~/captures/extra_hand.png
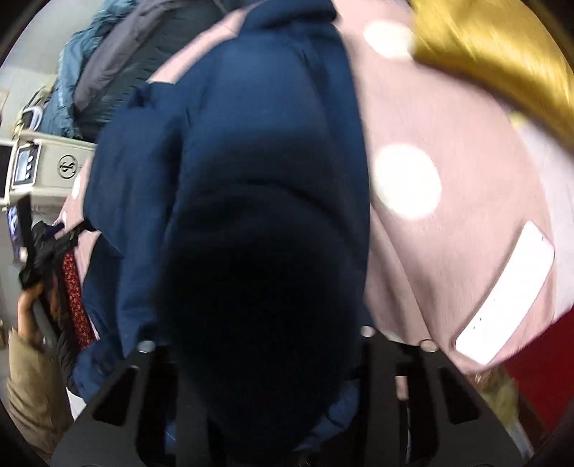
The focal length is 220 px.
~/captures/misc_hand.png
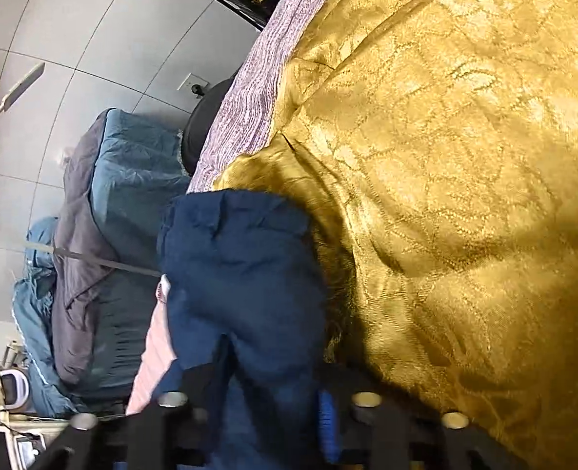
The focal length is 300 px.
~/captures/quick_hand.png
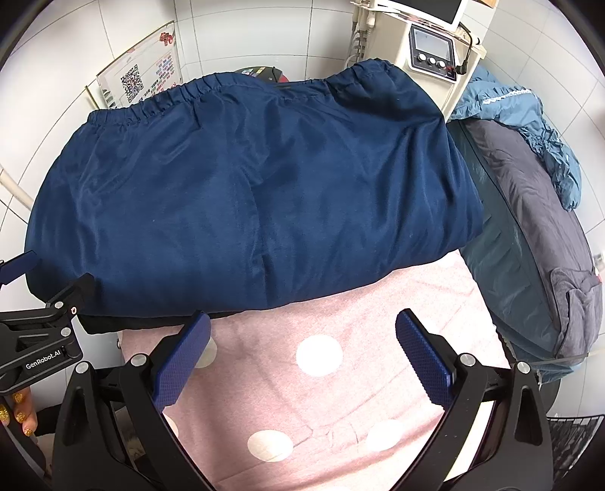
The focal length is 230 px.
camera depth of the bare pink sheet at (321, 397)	32 cm.
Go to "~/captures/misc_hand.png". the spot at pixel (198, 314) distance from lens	10 cm.
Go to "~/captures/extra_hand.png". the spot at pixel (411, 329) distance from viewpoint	18 cm.
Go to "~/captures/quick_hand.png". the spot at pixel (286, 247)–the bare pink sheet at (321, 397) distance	28 cm.
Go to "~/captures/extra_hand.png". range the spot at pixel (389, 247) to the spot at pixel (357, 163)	8 cm.
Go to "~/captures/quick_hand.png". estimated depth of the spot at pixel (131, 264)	14 cm.
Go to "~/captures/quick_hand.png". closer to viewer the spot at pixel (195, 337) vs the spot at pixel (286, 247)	The spot at pixel (195, 337).
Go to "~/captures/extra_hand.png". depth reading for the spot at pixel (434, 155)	17 cm.
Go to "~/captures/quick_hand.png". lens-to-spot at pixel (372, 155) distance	22 cm.
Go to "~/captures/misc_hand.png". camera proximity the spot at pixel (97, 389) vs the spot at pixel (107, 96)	The spot at pixel (107, 96).
